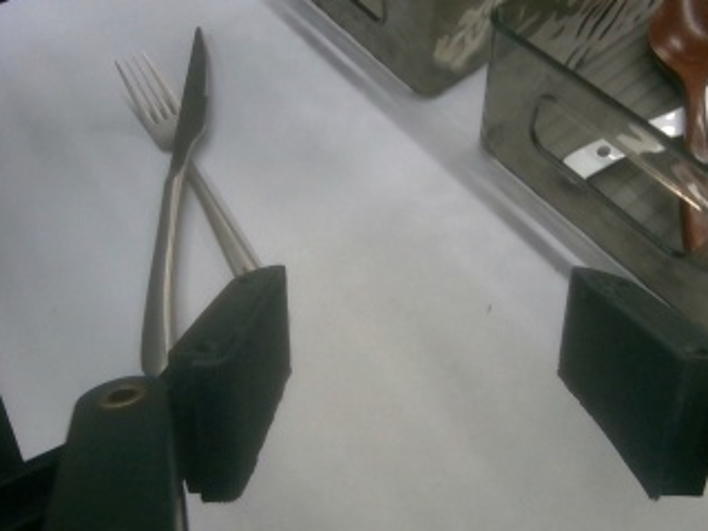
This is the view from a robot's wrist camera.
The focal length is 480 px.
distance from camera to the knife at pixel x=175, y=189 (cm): 26.5
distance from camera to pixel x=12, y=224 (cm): 27.5
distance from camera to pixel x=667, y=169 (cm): 15.7
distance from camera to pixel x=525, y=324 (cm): 20.9
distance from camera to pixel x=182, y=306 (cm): 23.8
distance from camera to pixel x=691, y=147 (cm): 21.4
